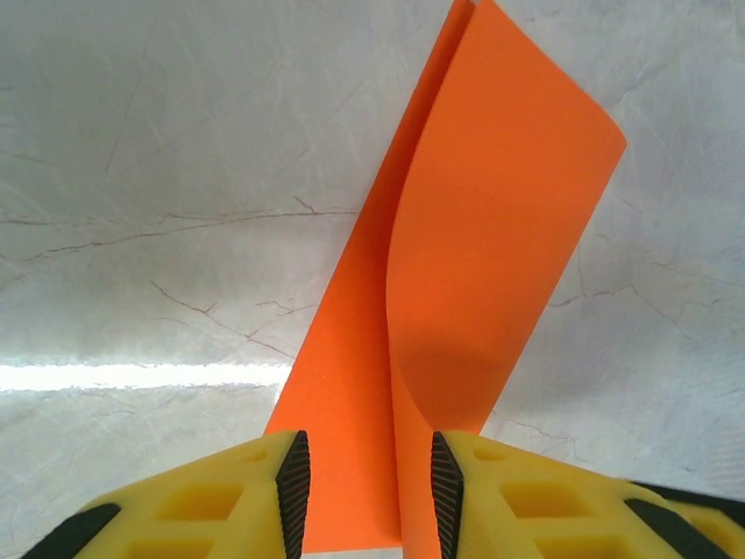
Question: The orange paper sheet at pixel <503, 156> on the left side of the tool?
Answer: no

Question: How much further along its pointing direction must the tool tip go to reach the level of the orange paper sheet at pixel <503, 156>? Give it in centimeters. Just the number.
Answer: 8.8

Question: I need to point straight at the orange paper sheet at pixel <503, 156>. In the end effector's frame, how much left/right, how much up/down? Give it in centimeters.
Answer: right: 4.6, then up: 4.3

